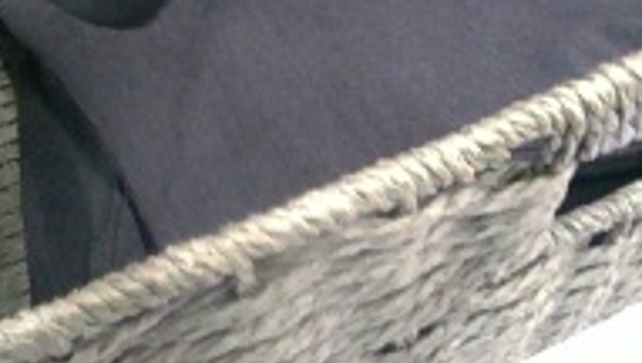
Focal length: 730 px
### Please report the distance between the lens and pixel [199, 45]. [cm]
19.2 centimetres.

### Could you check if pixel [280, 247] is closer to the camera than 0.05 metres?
No.

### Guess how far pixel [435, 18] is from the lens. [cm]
19.7 centimetres.

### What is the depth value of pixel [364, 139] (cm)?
15.5 centimetres.

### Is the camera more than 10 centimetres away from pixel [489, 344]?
Yes.

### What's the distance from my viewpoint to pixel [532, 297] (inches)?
6.6 inches.

